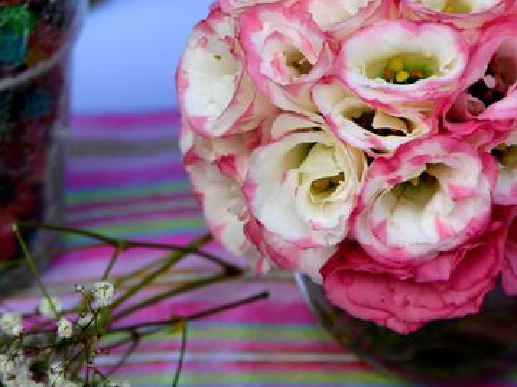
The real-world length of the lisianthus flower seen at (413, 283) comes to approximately 6.2 centimetres.
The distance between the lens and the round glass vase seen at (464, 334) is 83.5 centimetres.
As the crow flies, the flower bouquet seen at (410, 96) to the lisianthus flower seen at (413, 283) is 7.4 centimetres.
